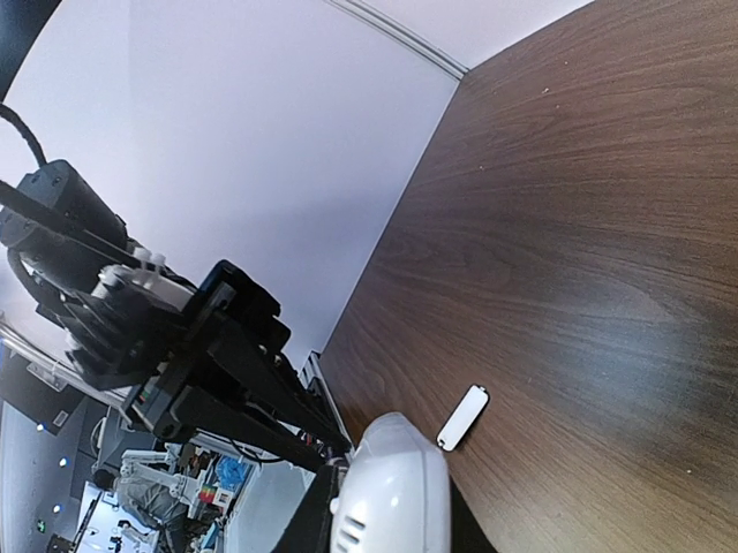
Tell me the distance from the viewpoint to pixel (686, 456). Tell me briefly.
The z-distance from the camera to pixel (686, 456) is 0.143 metres.
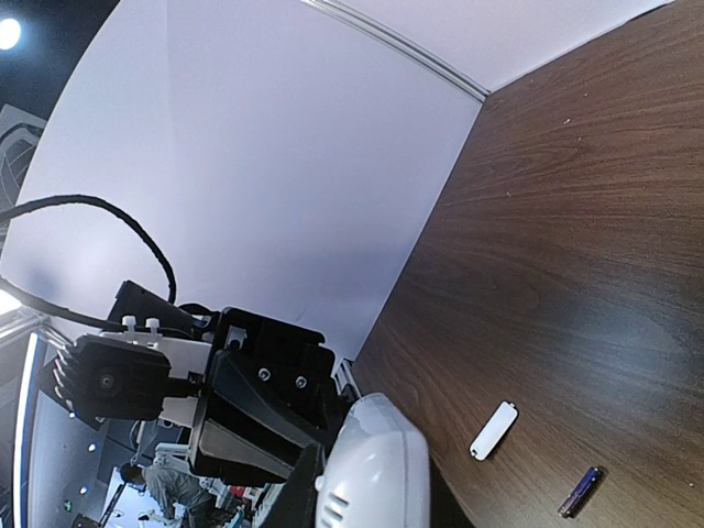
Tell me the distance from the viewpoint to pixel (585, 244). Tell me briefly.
The z-distance from the camera to pixel (585, 244) is 0.327 metres.
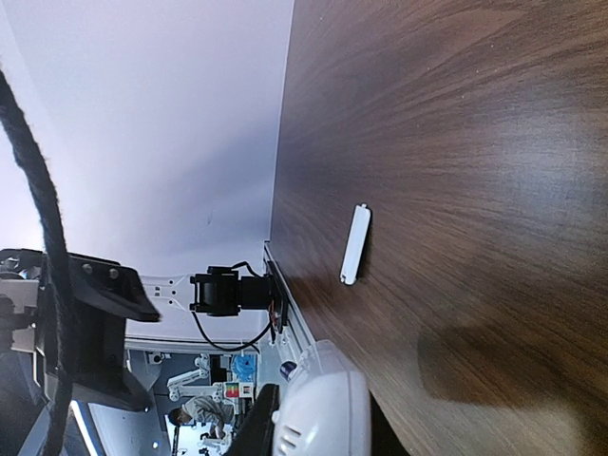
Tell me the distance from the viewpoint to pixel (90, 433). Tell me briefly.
The z-distance from the camera to pixel (90, 433) is 2.964 metres.
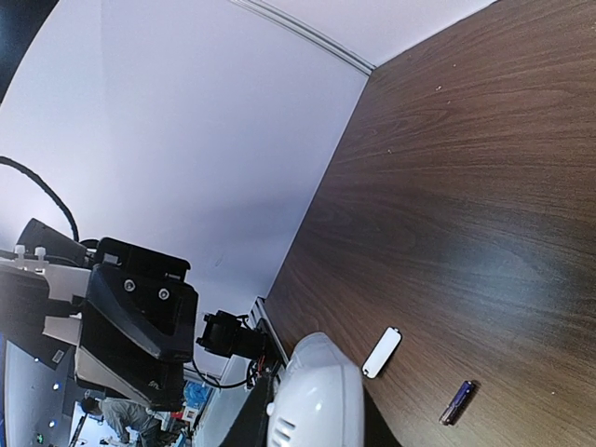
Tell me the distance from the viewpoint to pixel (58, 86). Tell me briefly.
The z-distance from the camera to pixel (58, 86) is 0.616 metres.
